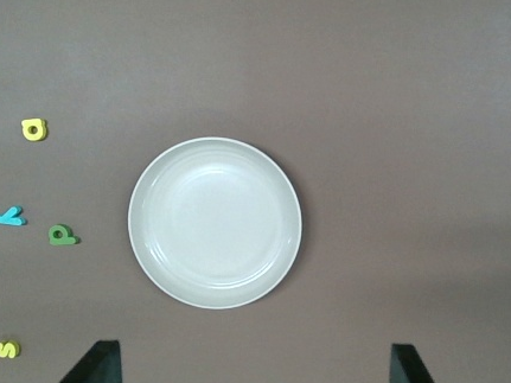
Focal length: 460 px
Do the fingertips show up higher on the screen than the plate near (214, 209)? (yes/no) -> No.
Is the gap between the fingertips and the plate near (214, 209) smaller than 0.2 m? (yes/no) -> No.
